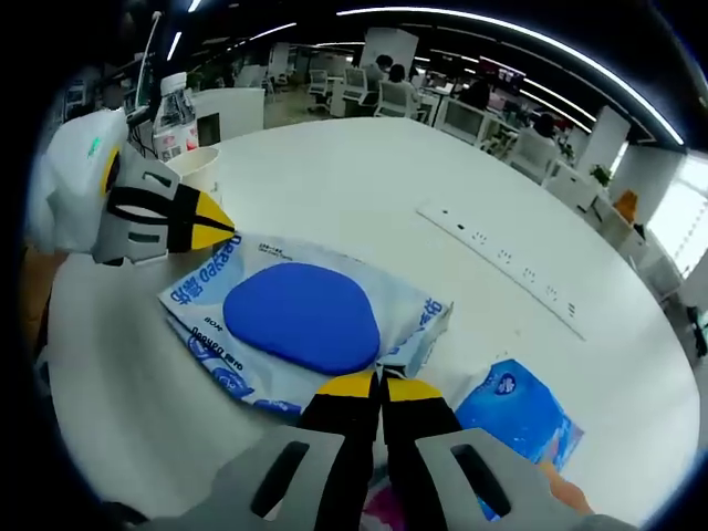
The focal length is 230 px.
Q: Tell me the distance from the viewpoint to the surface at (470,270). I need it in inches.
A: 9.8in
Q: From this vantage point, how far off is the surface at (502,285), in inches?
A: 9.5in
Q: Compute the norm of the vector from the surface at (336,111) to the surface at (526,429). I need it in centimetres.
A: 381.6cm
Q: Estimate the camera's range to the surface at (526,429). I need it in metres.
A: 0.077m
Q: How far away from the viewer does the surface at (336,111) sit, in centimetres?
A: 292.2cm
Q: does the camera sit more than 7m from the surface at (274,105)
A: Nope
